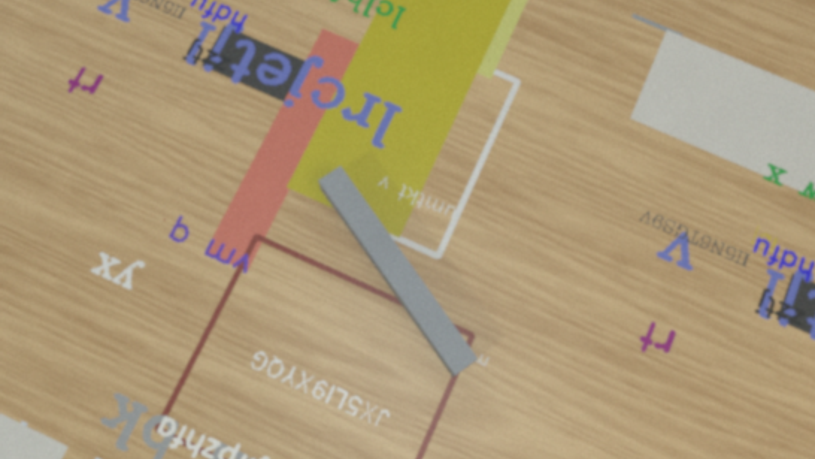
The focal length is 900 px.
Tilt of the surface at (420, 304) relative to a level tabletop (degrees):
0
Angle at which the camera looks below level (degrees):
77
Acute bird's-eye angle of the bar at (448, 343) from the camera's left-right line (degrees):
55
